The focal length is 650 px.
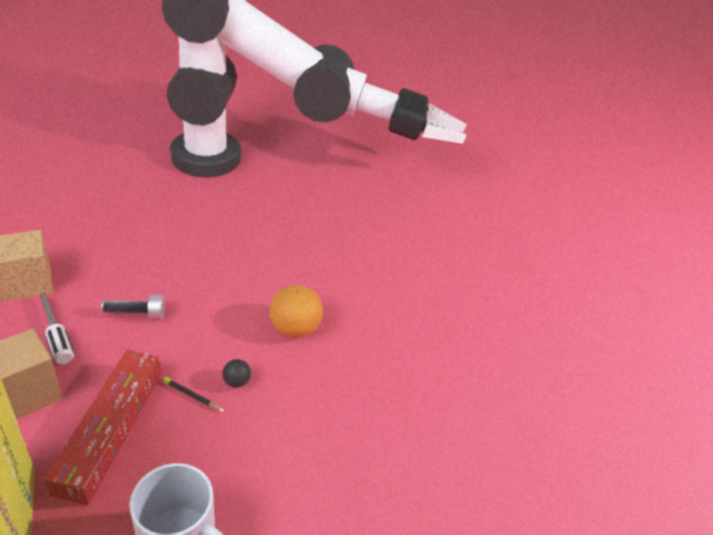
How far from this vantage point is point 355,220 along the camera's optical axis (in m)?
1.240

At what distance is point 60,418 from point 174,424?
0.144 metres

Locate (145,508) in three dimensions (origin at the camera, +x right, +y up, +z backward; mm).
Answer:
(-233, -266, -718)

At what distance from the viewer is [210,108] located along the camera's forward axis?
47.30 inches

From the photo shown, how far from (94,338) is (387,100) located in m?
0.669

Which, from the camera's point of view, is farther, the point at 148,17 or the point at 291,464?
the point at 148,17

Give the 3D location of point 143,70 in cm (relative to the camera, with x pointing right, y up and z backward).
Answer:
(-53.0, 48.9, -161.6)

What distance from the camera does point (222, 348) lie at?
0.960m

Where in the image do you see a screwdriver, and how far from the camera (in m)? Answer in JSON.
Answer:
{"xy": [56, 336], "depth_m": 0.908}

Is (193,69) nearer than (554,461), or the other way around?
(554,461)

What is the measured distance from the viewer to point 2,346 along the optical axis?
32.05 inches

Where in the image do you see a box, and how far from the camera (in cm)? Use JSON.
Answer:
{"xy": [104, 428], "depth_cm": 79.3}

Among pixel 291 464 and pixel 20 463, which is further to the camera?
pixel 291 464

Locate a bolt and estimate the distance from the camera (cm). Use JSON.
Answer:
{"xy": [137, 307], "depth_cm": 97.3}

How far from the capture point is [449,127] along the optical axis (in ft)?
4.225

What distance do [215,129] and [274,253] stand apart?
302mm

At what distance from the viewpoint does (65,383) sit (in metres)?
0.881

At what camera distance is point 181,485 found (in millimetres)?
731

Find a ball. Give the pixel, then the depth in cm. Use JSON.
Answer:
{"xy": [236, 372], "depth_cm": 88.3}

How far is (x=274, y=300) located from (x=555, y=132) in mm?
974

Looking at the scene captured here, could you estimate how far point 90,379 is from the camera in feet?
2.924
